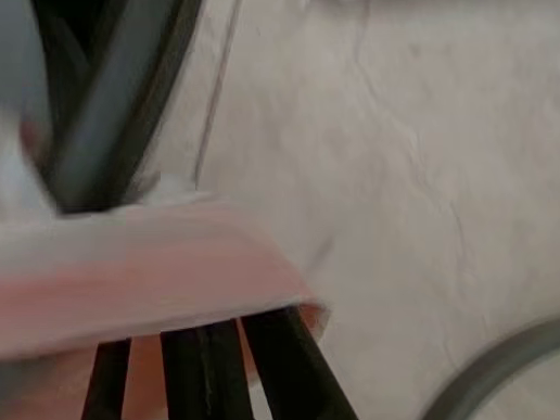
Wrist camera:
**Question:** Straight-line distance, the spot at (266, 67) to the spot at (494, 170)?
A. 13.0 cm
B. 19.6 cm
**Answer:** A

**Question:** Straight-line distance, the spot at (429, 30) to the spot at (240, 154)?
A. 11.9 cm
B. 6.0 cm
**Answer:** A

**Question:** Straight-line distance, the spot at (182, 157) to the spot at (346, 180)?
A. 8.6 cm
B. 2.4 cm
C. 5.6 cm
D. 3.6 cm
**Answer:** A

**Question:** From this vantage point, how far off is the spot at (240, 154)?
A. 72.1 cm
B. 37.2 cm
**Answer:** B

